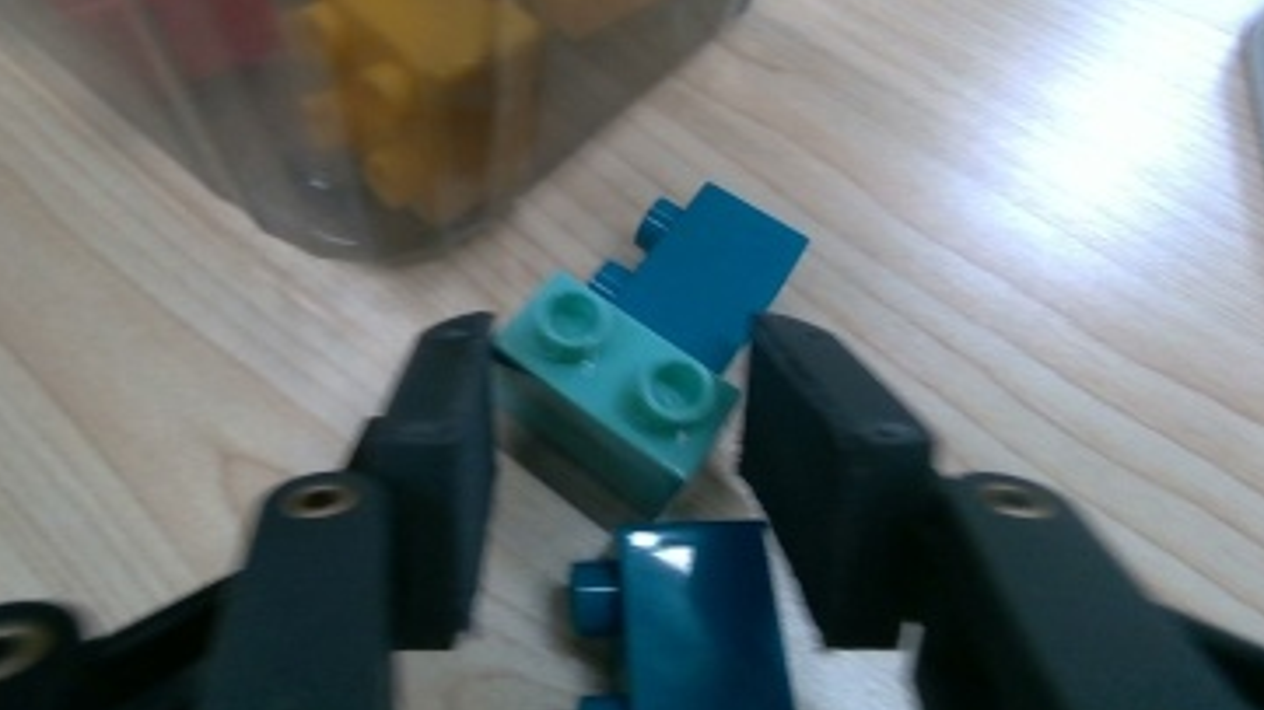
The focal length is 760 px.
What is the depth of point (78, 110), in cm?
14.1
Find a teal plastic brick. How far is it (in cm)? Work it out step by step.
Position in the image: (607, 393)
Edges: (510, 324), (700, 460)
Size in the image = √((700 - 510)² + (460 - 324)²) = 234 px
Actual size ≈ 2.7 cm
Distance = focal length × actual size / size in the image = 760 × 2.7 / 234 = 8.8 cm
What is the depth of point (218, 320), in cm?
12.2
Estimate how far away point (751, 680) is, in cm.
7.6
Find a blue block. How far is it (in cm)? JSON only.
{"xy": [723, 250], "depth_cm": 10.5}
